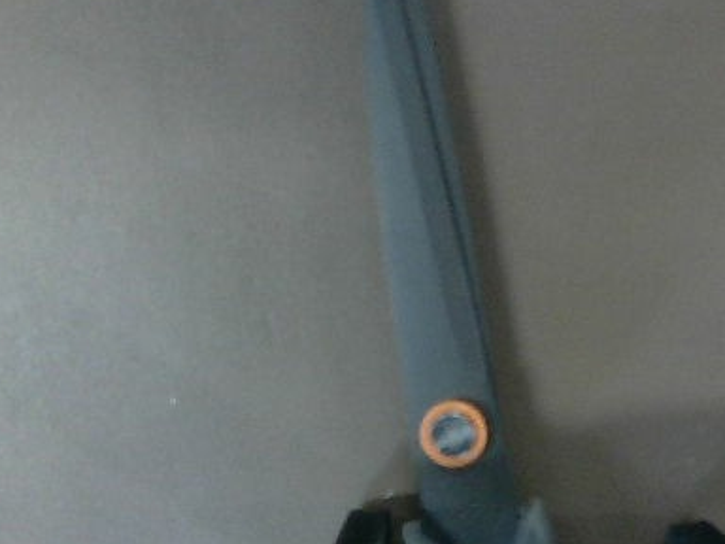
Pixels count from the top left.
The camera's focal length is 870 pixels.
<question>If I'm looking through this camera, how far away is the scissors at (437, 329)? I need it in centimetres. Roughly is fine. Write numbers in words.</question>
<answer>Fourteen centimetres</answer>
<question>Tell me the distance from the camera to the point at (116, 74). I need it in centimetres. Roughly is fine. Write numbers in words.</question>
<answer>Fifteen centimetres</answer>
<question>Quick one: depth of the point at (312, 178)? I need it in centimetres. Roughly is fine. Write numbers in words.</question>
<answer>Fourteen centimetres</answer>
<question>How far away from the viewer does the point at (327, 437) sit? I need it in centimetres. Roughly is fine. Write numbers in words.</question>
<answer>Fifteen centimetres</answer>
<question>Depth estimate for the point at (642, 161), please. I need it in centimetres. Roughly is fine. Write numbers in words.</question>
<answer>Thirteen centimetres</answer>
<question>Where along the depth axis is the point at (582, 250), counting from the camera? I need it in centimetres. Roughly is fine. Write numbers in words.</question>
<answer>Thirteen centimetres</answer>
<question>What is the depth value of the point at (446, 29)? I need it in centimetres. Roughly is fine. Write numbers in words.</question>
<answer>Fourteen centimetres</answer>
